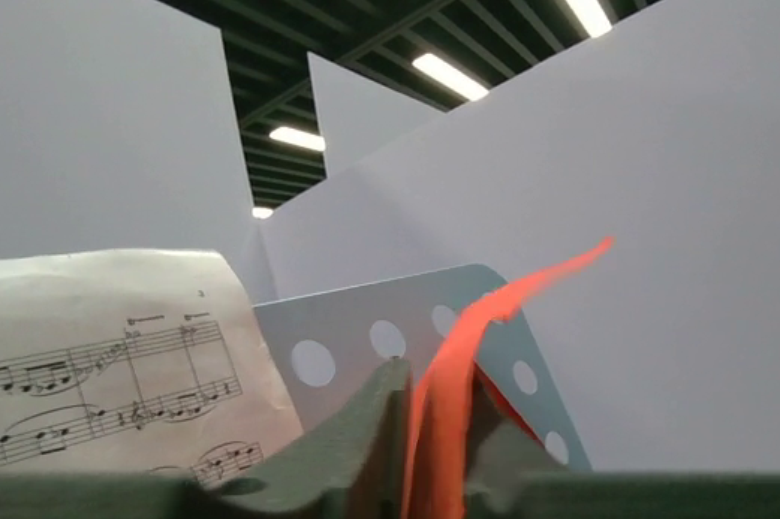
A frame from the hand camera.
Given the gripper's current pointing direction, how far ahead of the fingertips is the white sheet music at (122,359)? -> 2.1 cm more.
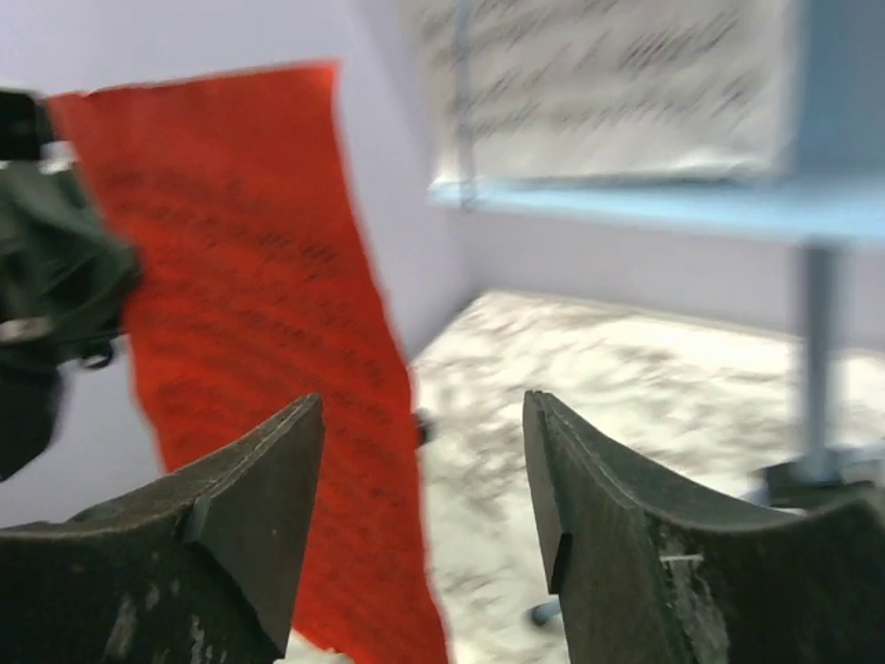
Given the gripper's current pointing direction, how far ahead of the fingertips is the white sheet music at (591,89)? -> 14.3 cm more.
